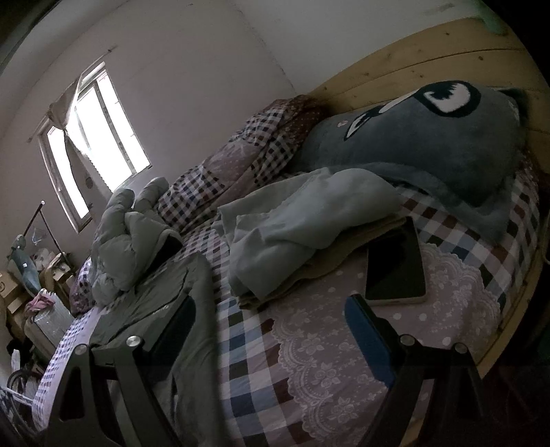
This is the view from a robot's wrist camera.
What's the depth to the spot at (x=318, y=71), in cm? Roughly 86.7 centimetres
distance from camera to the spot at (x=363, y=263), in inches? Roughly 10.6 inches
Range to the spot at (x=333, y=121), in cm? Roughly 76.3 centimetres
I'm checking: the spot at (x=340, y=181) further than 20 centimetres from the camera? Yep
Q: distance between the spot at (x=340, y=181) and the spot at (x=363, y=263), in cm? Roughly 12.5 centimetres
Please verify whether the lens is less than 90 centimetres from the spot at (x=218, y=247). Yep
